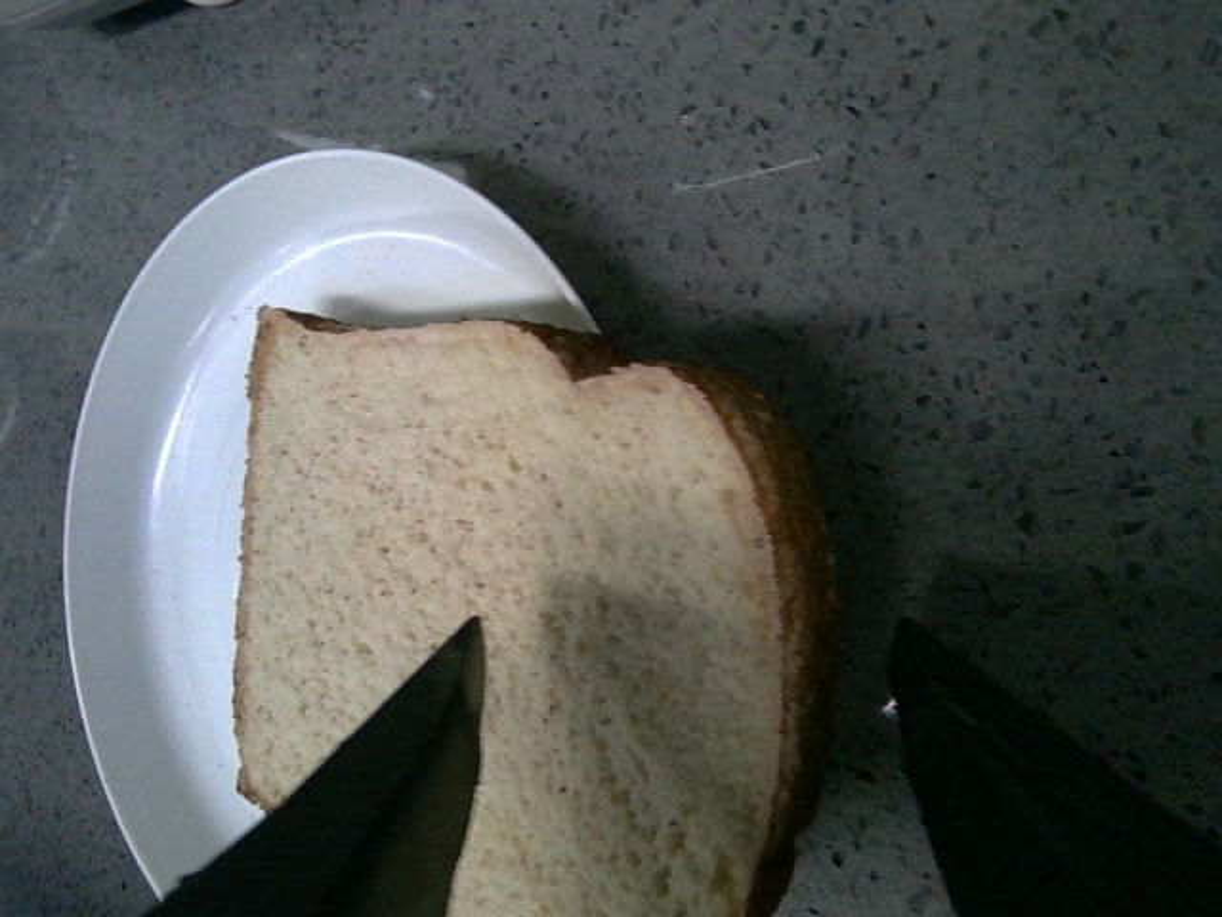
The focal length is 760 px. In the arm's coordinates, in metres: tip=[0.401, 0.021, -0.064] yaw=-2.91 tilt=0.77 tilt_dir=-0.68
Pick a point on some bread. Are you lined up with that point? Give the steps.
Bread: at (617, 511)
Spot straight below the gripper: (672, 638)
Gap right in the image ≈ -0.006 m
Gap up in the image ≈ 0.017 m
Image right, in the arm's axes = (cos(yaw), sin(yaw)) = (cos(-2.91), sin(-2.91)) = (-0.973, -0.230)
Image up, in the arm's axes = (-sin(yaw), cos(yaw)) = (0.230, -0.973)
Move = gap right · image right + gap up · image up = -0.006 · (-0.973, -0.230) + 0.017 · (0.230, -0.973) = (0.010, -0.015) m
Target = tip + move = (0.401, 0.021) + (0.010, -0.015) = (0.411, 0.006) m
Distance to move = √(0.010² + (-0.015)²) = 0.018 m
Lined up (within 0.02 m)? 0.018 < 0.02, so yes
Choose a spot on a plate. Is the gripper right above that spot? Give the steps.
Plate: at (340, 234)
Spot straight below the gripper: (672, 638)
Gap right in the image ≈ -0.091 m
Gap up in the image ≈ 0.076 m
Image right, in the arm's axes = (cos(yaw), sin(yaw)) = (cos(-2.91), sin(-2.91)) = (-0.973, -0.230)
Image up, in the arm's axes = (-sin(yaw), cos(yaw)) = (0.230, -0.973)
Move = gap right · image right + gap up · image up = -0.091 · (-0.973, -0.230) + 0.076 · (0.230, -0.973) = (0.106, -0.053) m
Target = tip + move = (0.401, 0.021) + (0.106, -0.053) = (0.507, -0.032) m
Distance to move = √(0.106² + (-0.053)²) = 0.119 m
Lined up (within 0.02 m)? 0.119 ≥ 0.02, so no
